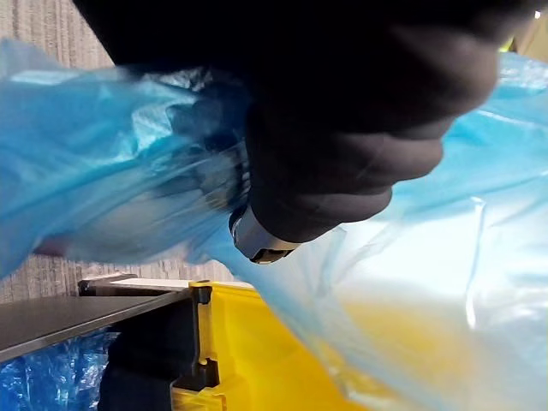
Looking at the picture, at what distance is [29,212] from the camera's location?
10.4 centimetres

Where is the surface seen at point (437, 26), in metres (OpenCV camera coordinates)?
(0.024, -0.029, 0.040)

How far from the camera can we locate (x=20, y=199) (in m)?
0.10

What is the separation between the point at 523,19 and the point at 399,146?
30 mm

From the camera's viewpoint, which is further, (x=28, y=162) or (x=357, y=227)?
(x=357, y=227)

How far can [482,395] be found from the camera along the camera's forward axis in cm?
13.3

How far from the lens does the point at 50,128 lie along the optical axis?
3.42 inches

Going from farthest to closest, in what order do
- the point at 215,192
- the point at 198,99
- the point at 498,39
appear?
1. the point at 215,192
2. the point at 198,99
3. the point at 498,39

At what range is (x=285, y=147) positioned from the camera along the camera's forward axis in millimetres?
72

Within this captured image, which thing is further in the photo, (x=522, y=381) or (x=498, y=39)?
(x=522, y=381)

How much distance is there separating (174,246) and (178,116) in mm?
84

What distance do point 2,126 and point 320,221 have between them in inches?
4.38

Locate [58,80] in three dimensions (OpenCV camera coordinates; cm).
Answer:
(-7.7, -4.6, 9.0)

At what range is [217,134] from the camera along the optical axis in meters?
0.10

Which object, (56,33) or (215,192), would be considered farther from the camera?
(56,33)

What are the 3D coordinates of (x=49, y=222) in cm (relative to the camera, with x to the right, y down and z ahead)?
(-10.0, 0.4, 11.2)

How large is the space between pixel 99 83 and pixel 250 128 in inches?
1.99

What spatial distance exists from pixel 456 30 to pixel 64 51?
788 millimetres

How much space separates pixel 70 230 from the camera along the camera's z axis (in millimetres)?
119

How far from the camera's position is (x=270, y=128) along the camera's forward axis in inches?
2.82

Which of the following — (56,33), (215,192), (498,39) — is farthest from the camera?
(56,33)

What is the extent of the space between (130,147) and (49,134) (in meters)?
0.03

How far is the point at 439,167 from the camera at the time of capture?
13.9 centimetres
